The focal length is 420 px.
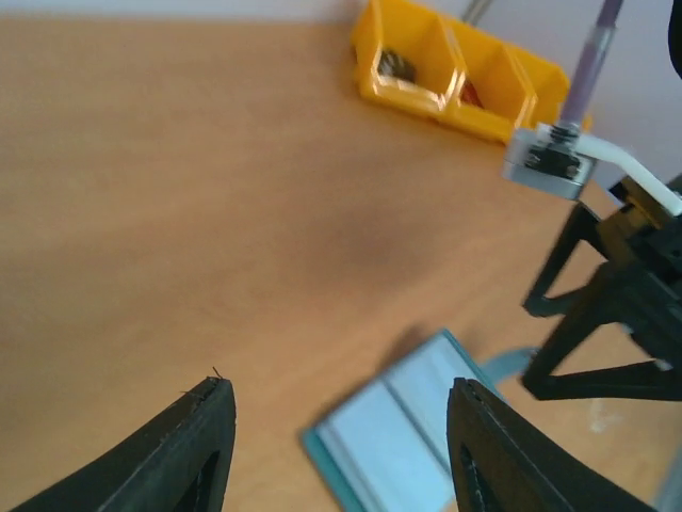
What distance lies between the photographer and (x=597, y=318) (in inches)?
6.95

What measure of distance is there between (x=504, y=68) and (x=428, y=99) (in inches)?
7.22

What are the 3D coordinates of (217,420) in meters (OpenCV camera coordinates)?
(-0.025, 0.036, 0.088)

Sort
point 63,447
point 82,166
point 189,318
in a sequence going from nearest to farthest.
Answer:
point 63,447 → point 189,318 → point 82,166

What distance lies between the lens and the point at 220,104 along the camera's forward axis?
1.455 feet

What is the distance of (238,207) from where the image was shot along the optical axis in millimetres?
381

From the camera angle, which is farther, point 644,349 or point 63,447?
point 63,447

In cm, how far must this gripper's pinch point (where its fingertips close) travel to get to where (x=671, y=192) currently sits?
18.4

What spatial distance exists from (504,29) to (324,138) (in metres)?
0.524

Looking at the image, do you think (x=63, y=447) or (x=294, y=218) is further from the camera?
(x=294, y=218)

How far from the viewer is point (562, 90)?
2.205ft

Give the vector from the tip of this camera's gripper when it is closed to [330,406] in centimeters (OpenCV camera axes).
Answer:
(-0.6, 8.3, 22.1)

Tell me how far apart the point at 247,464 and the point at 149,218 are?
0.205 m

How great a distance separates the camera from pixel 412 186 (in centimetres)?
49.6

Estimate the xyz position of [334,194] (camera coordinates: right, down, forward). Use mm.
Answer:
(-4, -61, 438)

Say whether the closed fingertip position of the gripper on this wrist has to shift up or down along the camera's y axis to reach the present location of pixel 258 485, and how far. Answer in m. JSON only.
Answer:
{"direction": "down", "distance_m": 0.118}

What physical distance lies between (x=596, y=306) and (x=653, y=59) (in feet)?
2.165

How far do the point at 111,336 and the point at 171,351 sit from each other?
40mm

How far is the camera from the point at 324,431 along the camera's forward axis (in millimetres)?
292

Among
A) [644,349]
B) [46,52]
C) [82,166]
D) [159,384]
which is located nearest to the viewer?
[644,349]

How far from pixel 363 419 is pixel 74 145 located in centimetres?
32.5

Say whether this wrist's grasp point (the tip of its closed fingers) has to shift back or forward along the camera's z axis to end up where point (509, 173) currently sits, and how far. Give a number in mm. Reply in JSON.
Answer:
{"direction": "forward", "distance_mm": 108}

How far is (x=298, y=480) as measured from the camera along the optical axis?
0.921 ft

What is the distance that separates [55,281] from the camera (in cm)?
28.8

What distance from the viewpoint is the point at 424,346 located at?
0.345 meters

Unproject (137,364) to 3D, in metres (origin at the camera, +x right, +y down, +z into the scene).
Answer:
(-0.135, 0.075, 0.280)

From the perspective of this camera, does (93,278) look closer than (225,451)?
No
